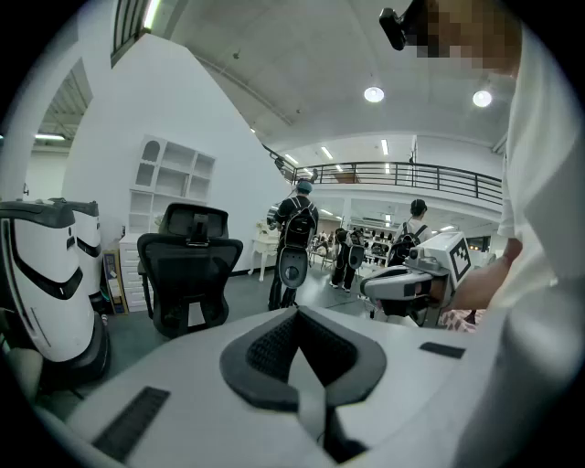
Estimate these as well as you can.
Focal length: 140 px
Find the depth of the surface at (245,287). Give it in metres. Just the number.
2.21

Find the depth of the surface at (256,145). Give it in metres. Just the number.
2.34

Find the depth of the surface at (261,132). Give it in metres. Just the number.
6.51

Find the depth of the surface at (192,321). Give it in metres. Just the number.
0.61

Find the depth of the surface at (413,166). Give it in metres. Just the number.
3.36

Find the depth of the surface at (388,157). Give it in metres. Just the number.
5.56

